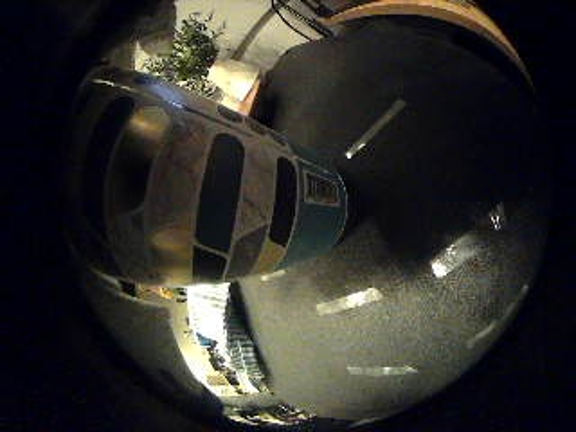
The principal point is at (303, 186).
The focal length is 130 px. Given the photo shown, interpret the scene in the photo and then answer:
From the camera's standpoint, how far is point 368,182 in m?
0.071

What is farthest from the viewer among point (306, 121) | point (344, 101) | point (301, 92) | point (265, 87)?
point (265, 87)

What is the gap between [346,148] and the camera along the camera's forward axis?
88mm

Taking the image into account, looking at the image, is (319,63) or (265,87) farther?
(265,87)

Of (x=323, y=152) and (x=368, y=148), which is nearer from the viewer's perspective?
(x=368, y=148)

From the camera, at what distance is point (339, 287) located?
67mm

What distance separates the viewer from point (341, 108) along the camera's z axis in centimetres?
9.9

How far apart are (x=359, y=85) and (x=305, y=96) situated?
79 millimetres

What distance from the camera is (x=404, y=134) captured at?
0.197 ft

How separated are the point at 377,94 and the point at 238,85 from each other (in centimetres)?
36.8

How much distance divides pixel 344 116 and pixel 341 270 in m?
0.106

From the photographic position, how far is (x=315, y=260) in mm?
85

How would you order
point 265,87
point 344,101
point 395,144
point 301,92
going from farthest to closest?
point 265,87 → point 301,92 → point 344,101 → point 395,144

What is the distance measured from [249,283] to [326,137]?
20.6 cm

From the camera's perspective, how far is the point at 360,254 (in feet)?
0.210

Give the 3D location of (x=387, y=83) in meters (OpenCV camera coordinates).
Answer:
(0.056, -0.068, 0.070)

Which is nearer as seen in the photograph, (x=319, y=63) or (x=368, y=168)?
(x=368, y=168)

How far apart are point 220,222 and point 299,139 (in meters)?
0.116

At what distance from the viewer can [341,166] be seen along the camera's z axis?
0.289 ft

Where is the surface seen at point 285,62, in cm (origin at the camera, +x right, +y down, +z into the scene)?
(-5.7, -32.7, 28.6)

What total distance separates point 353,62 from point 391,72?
51mm

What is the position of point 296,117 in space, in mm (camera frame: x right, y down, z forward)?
(-12, -76, 150)

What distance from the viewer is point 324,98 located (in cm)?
11.8
